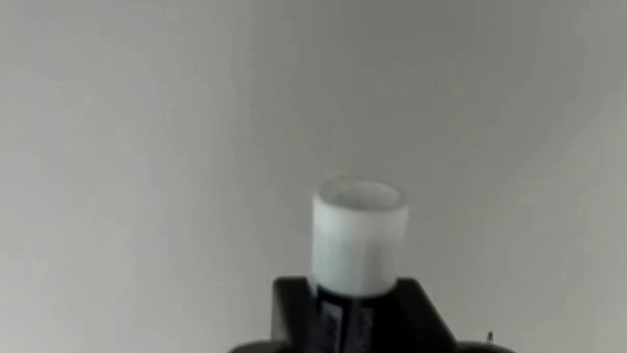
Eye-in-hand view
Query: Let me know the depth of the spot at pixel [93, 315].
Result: 26.8 centimeters
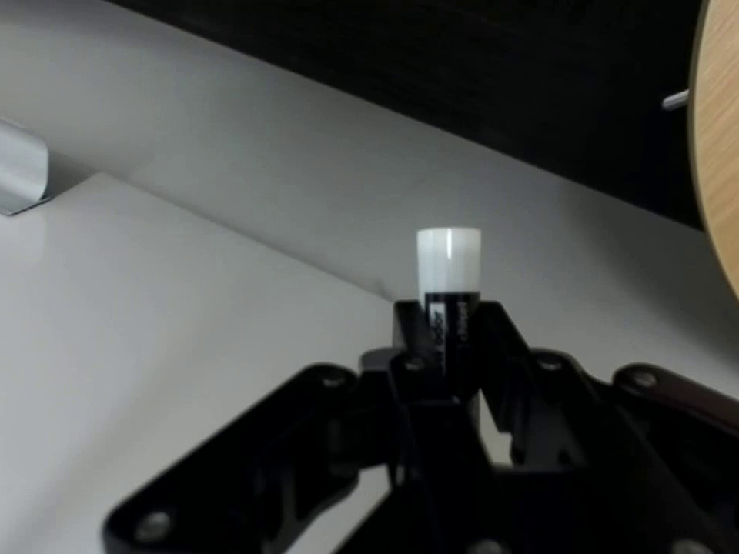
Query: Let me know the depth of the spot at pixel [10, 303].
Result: 32.6 centimeters
